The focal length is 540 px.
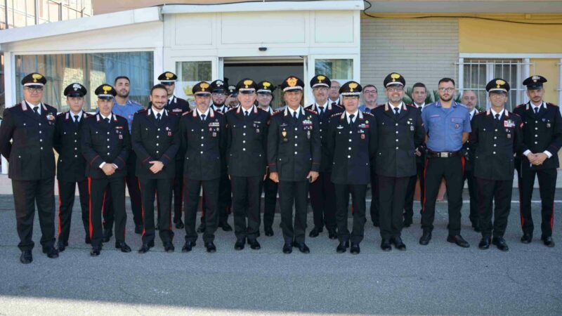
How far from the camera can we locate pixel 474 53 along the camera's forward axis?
433 inches

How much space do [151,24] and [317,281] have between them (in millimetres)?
6322

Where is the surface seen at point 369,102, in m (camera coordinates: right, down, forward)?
(1.22, -0.77, 7.50)

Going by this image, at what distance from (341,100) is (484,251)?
257cm

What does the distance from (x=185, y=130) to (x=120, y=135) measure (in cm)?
71

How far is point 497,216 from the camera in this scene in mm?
6238

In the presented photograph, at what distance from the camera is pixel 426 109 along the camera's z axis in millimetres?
6500

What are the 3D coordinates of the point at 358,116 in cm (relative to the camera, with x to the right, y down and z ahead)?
(86, -45, 600)

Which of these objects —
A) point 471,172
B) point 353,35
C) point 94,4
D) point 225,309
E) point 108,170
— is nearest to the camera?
point 225,309

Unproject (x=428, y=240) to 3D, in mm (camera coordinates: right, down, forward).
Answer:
(1719, 964, 6336)

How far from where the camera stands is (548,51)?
11.0 meters

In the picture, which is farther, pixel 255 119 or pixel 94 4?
pixel 94 4

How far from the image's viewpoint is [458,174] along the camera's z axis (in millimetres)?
6289

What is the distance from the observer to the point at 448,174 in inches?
248

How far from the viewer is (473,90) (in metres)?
11.0

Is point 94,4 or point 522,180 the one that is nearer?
point 522,180

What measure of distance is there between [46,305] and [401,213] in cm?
374

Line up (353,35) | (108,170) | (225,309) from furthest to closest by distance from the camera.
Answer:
(353,35) → (108,170) → (225,309)

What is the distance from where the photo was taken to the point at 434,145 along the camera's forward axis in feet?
20.8

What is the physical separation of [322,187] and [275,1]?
4.43 m

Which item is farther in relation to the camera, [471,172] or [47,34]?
[47,34]

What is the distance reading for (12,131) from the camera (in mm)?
5648

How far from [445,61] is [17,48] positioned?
8204 mm
